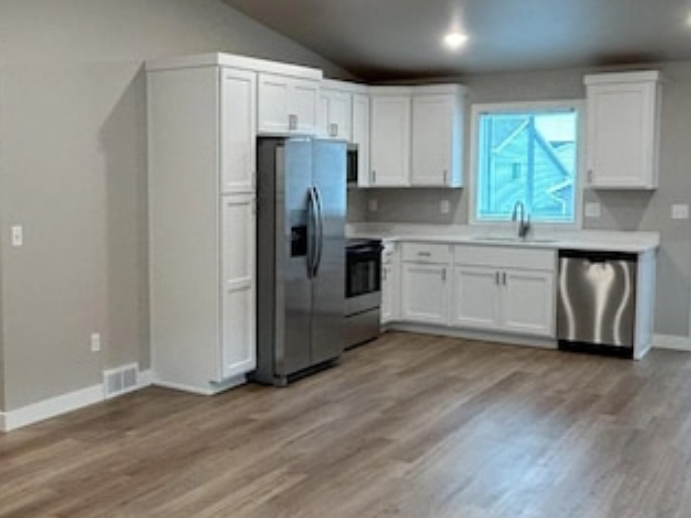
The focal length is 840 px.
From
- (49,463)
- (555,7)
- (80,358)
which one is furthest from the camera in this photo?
(555,7)

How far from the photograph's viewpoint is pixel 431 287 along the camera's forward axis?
796 centimetres

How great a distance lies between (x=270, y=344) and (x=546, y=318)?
2.67m

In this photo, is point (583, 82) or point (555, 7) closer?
point (555, 7)

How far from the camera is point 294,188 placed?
5.90 metres

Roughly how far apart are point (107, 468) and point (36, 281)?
1.31 meters

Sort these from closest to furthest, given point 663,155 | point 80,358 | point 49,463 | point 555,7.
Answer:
1. point 49,463
2. point 80,358
3. point 555,7
4. point 663,155

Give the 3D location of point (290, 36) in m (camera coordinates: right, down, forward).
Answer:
(-0.49, -1.93, 7.24)

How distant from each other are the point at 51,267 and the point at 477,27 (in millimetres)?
3834

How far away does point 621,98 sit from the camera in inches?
293

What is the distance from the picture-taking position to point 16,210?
467 cm

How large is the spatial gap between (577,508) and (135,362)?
2.98m

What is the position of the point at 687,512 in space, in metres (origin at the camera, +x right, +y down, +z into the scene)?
(1.50, 1.13, 4.09)

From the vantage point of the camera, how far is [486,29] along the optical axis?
6.81 metres

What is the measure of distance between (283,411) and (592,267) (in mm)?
3101

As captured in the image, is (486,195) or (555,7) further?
(486,195)

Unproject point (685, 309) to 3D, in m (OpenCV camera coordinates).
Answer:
(2.78, 0.42, 7.61)

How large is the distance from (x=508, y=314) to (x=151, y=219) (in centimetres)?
341

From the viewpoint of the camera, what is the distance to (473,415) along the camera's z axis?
5476 millimetres

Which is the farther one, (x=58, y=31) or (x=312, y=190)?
(x=312, y=190)

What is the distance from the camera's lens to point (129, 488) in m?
3.95

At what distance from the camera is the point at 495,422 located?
5345mm

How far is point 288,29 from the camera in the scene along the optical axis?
7067mm
